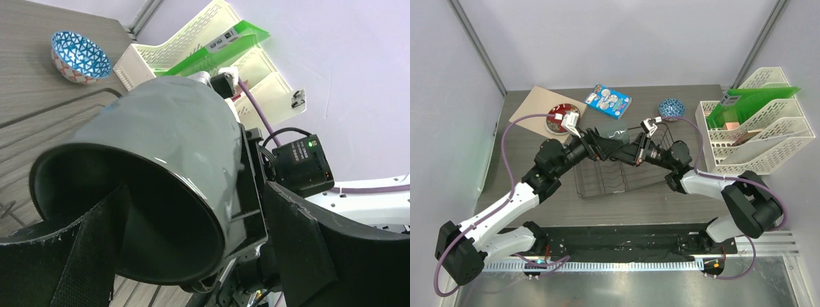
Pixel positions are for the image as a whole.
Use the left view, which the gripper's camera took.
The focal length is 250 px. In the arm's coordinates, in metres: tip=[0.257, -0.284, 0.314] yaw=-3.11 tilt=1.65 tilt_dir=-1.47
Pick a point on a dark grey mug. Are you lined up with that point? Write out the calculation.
Dark grey mug: pixel (173, 141)
Spot straight below the gripper: (199, 185)
Gap right in the image ≈ -0.041 m
Gap up in the image ≈ -0.018 m, ignoring height (the point only appears above the landing spot because of the viewpoint)
Image right, in the arm's axes = (cos(yaw), sin(yaw)) = (cos(-3.11), sin(-3.11)) = (-1.000, -0.032)
Image up, in the arm's axes = (-sin(yaw), cos(yaw)) = (0.032, -1.000)
Move = gap right · image right + gap up · image up = -0.041 · (-1.000, -0.032) + (-0.018) · (0.032, -1.000) = (0.040, 0.019) m
Target = tip + move = (0.257, -0.284) + (0.040, 0.019) = (0.297, -0.265) m
Length of the move = √(0.040² + 0.019²) = 0.044 m
Lined up (within 0.02 m)? 0.044 ≥ 0.02, so no
